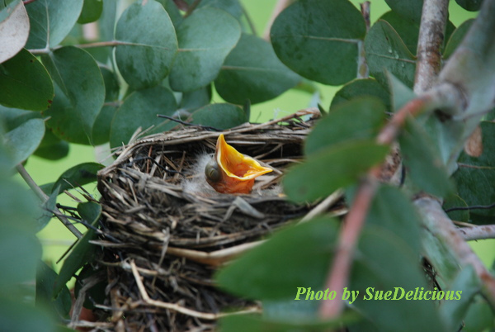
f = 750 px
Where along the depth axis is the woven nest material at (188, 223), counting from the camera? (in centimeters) 39.0 centimeters
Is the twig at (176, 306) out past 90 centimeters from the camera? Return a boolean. false
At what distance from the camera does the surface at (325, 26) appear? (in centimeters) 49.3 centimeters
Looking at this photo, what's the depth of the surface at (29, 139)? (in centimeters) 44.2 centimeters
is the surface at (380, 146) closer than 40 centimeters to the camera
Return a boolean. true
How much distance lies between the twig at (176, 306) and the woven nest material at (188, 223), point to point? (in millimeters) 49 millimeters
